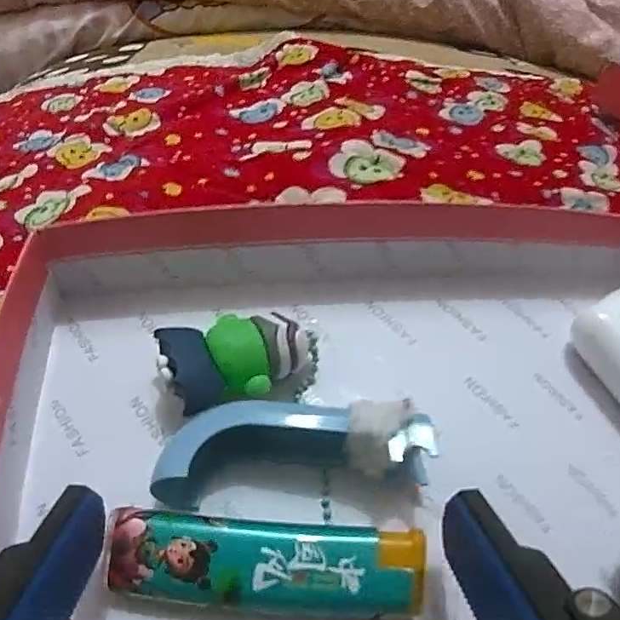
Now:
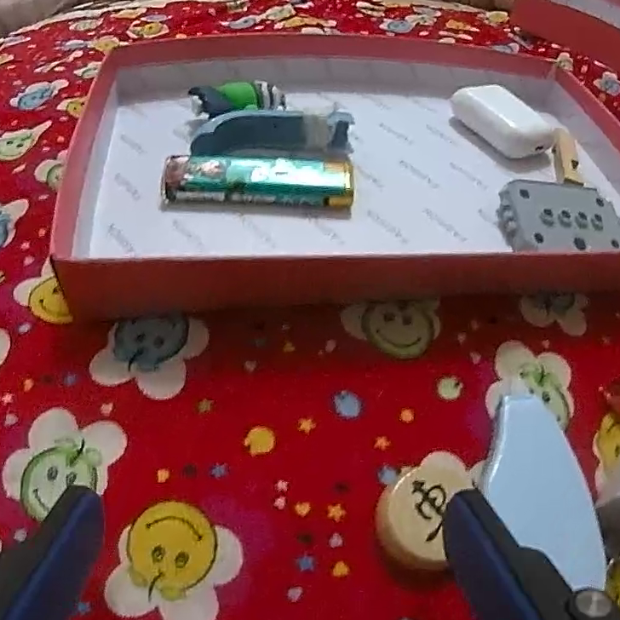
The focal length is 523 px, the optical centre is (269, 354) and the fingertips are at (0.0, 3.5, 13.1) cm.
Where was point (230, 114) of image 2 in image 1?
[221, 414]
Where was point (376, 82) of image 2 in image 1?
[457, 272]
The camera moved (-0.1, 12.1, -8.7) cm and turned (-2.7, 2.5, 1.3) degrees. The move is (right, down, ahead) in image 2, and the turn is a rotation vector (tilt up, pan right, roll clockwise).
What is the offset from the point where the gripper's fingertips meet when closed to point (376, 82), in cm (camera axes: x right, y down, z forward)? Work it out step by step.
In image 1: (457, 272)
Lens distortion: too large to triangulate
Depth ≈ 27.5 cm
Right of the camera ≈ 6.3 cm
Down from the camera ≈ -16.1 cm
Offset = (right, down, depth) - fingertips = (6.3, -16.1, 27.5) - (0.0, 3.5, 13.1) = (6.3, -19.6, 14.4) cm
Between the fingers? no
